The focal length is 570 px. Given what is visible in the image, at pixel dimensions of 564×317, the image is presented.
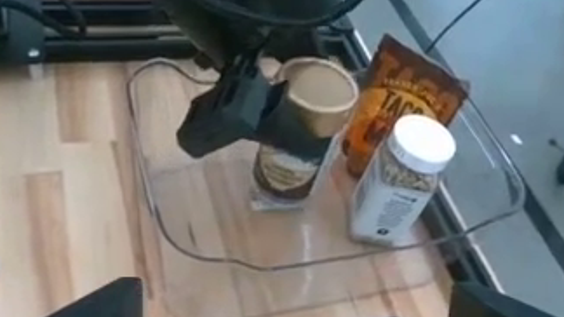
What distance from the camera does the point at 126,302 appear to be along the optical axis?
3.65 inches

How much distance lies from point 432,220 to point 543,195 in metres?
1.501

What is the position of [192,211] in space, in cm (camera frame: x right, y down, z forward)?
(-7.2, 4.3, 44.9)

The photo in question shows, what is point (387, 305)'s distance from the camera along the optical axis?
1.420ft

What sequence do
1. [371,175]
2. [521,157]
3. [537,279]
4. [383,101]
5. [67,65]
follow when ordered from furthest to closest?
[521,157], [537,279], [67,65], [383,101], [371,175]

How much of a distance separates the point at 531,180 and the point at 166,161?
64.65 inches

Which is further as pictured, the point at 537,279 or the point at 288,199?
the point at 537,279

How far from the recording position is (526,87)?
7.172 ft

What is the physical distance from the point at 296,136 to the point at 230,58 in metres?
0.067

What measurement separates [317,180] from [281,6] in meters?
0.163

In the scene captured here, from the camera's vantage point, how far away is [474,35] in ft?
7.718

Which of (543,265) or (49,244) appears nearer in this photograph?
(49,244)

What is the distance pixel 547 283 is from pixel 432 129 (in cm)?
138.6

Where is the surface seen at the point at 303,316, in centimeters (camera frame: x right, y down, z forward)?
(1.6, 11.6, 40.9)

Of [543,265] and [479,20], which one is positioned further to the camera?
[479,20]

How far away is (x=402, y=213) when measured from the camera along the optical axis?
0.423m

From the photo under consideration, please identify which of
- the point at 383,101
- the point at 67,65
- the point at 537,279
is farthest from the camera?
the point at 537,279

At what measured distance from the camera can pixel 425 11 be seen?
7.847 feet

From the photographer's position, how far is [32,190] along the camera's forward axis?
42.8 cm

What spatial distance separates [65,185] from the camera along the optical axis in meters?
0.438

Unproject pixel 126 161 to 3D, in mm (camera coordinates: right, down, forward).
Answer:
(-131, 3, 468)

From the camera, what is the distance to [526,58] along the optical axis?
7.624 feet

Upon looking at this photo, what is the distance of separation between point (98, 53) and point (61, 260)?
223 mm
